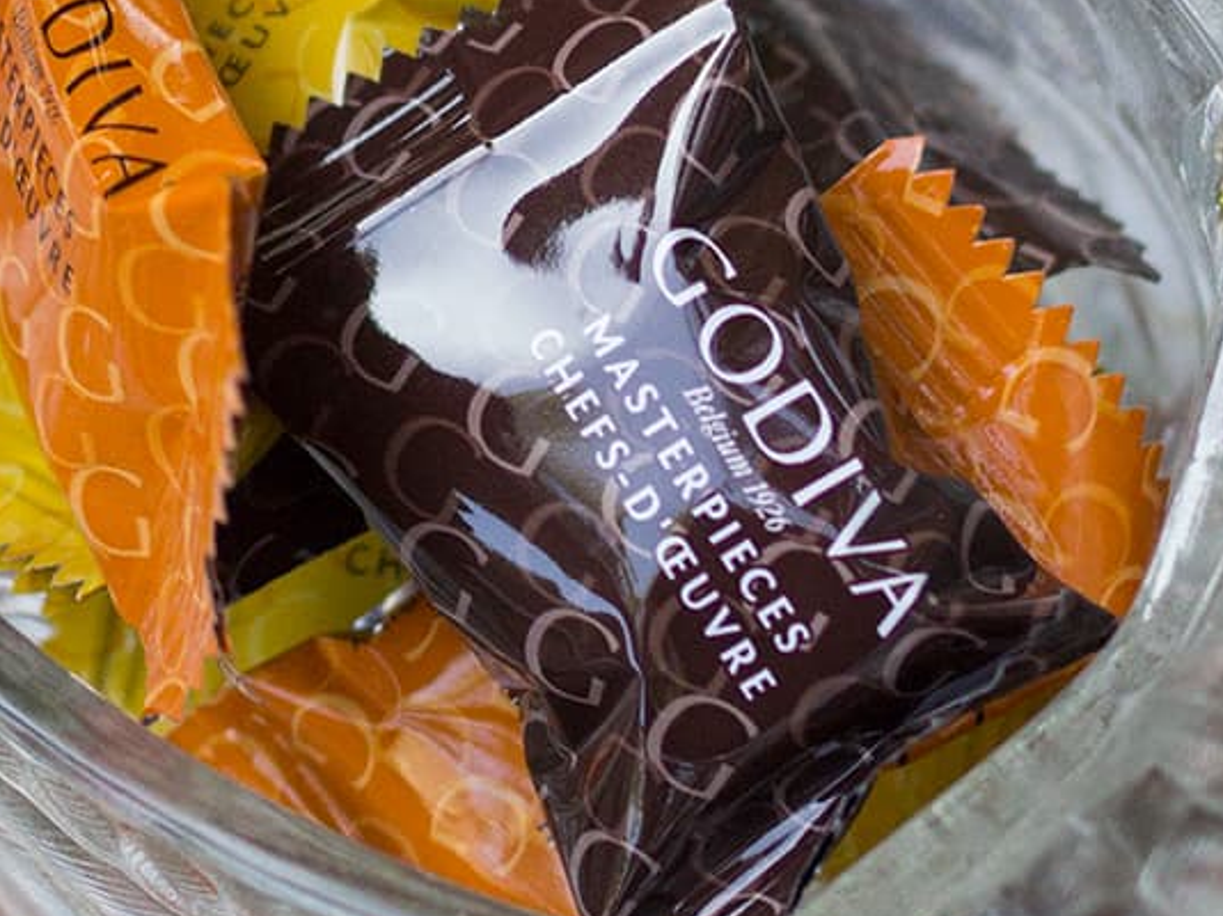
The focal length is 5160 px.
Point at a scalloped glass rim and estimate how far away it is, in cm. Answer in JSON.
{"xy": [200, 795], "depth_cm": 26.3}
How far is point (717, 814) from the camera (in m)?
0.276
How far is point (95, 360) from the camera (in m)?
0.285
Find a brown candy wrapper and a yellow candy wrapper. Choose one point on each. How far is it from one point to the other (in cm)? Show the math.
Brown candy wrapper: pixel (637, 438), depth ~ 27.7 cm
Yellow candy wrapper: pixel (8, 475), depth ~ 30.0 cm
Offset in the image plane ~ 3.4 cm
Depth offset = 30.0 - 27.7 = 2.3 cm
Total distance = sqrt(offset in the image plane**2 + depth offset**2) = sqrt(3.4**2 + 2.3**2) = 4.1 cm
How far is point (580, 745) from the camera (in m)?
0.280
